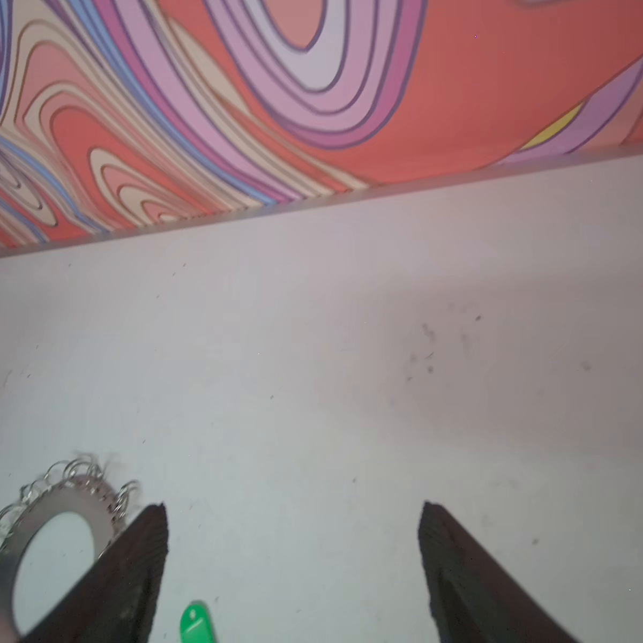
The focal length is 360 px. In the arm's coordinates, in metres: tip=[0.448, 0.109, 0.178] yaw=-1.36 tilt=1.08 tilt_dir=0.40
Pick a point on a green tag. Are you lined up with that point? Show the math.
Green tag: at (196, 623)
Where the gripper would land, going straight down: (381, 556)
Offset right in the picture ~ -0.131 m
Offset up in the picture ~ -0.036 m
Picture right, in the arm's axes = (cos(yaw), sin(yaw)) = (cos(-1.36), sin(-1.36)) = (0.209, -0.978)
Picture up, in the arm's axes = (-sin(yaw), cos(yaw)) = (0.978, 0.209)
Move = offset right * picture right + offset up * picture up = -0.131 * (0.209, -0.978) + (-0.036) * (0.978, 0.209) = (-0.063, 0.121) m
New position = tip + move = (0.448, 0.109) + (-0.063, 0.121) = (0.385, 0.230) m
Length of the move = sqrt((-0.063)**2 + 0.121**2) = 0.136 m
Lined up (within 0.02 m)? 0.136 >= 0.02, so no
